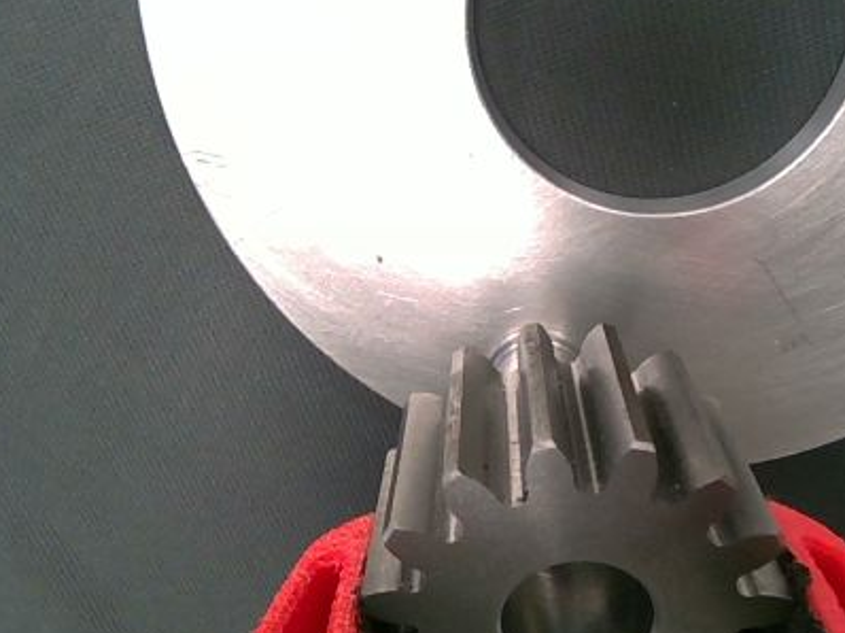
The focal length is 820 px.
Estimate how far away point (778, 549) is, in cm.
7.6
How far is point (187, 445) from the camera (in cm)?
14.3
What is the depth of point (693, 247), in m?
0.11
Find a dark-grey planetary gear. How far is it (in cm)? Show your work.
Position in the image: (574, 551)
Opposite edges: (379, 509), (782, 580)
Span in the image = sqrt((782 - 379)**2 + (580 - 509)**2) = 409 px
Physical span ~ 4.0 cm
Depth = focal length * physical span / span in the image = 820 * 4.0 / 409 = 8.0 cm
